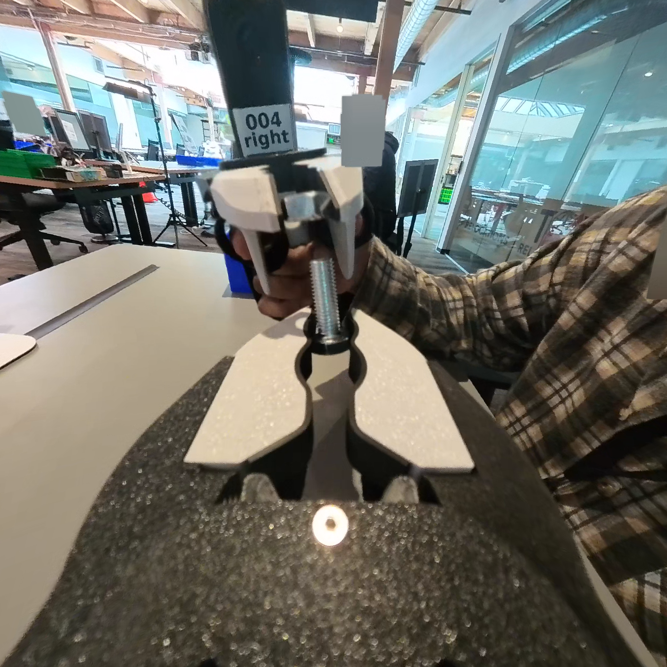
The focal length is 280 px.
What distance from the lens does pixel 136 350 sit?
0.365 metres

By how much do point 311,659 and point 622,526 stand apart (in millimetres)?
324

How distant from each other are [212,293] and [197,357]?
20.9cm

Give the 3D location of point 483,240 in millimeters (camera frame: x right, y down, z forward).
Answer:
(1960, -1220, 3660)

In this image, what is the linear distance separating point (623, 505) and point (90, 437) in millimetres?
462

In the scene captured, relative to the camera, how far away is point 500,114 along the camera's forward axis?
341.9 centimetres

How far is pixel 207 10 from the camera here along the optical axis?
14.9 cm

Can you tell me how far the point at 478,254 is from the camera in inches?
145.80

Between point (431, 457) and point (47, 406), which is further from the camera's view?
point (47, 406)

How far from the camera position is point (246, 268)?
0.680 feet

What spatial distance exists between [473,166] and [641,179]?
202.0 centimetres

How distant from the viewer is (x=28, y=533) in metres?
0.189

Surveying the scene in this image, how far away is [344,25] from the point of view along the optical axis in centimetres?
477.2

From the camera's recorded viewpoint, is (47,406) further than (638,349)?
Yes

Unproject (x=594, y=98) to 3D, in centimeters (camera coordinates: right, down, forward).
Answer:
(222.4, -200.5, 238.4)

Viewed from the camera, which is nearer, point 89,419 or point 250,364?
point 250,364

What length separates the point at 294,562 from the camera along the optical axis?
0.045 metres

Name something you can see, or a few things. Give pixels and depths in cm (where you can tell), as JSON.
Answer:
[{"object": "white printed label", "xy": [266, 130], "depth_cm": 19.7}, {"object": "glass wall", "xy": [505, 234]}]
